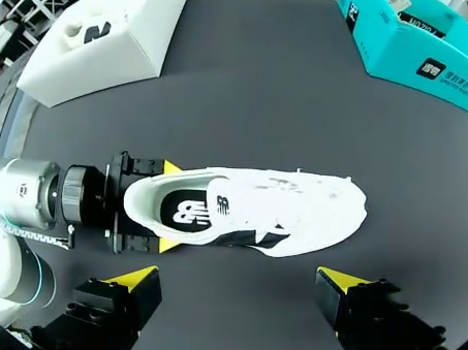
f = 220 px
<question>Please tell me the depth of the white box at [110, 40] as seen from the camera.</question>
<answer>23.8 cm.</answer>
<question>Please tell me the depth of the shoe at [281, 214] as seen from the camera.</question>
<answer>22.2 cm.</answer>
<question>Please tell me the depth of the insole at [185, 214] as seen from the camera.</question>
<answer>27.0 cm.</answer>
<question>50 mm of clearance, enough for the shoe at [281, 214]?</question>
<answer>Nope.</answer>
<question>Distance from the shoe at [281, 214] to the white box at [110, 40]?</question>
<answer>36.5 cm.</answer>
